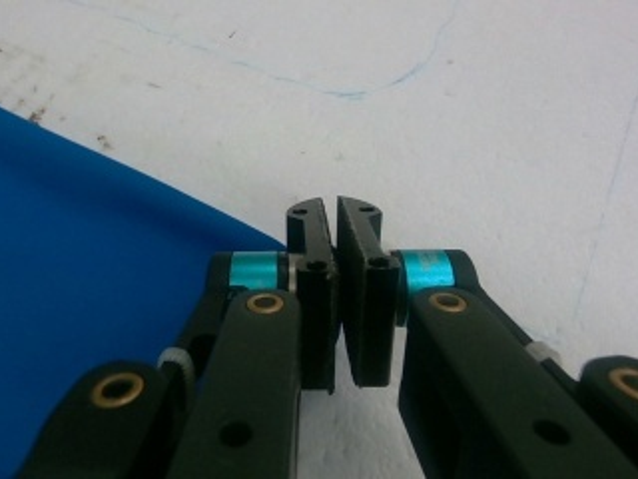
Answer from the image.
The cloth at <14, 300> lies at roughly 0.12 metres from the camera.
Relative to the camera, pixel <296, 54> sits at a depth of 0.17 metres.
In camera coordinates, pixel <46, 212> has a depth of 0.13 metres.
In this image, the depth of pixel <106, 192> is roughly 0.13 metres.
